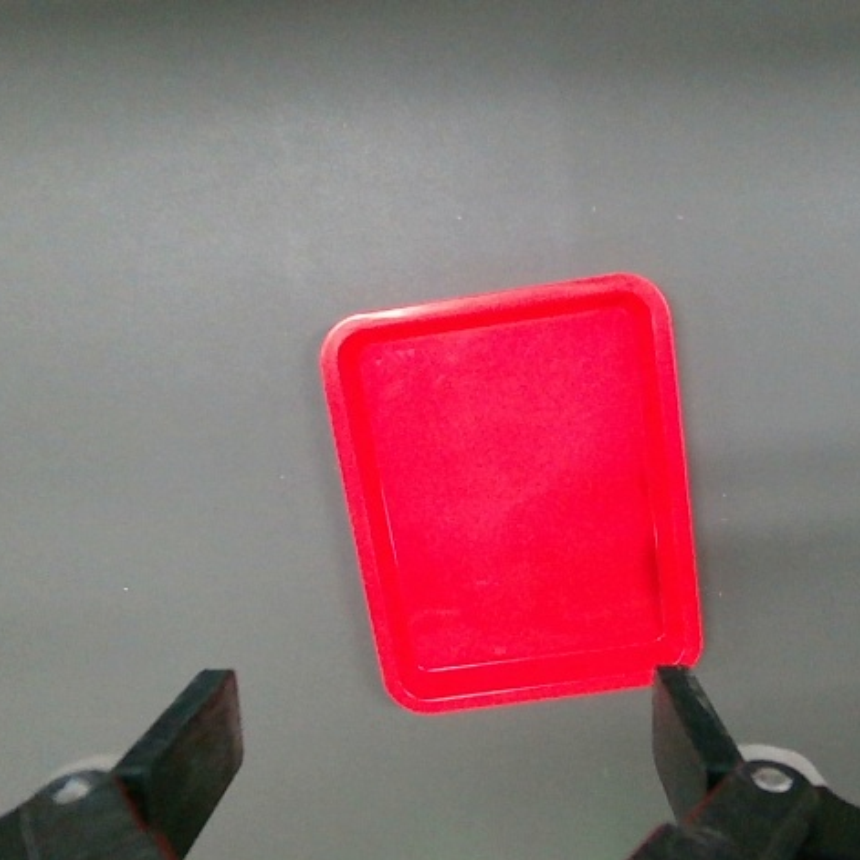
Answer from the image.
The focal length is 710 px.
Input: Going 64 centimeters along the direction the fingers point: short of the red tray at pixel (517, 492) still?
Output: Nope
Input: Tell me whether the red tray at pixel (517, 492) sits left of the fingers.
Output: Nope
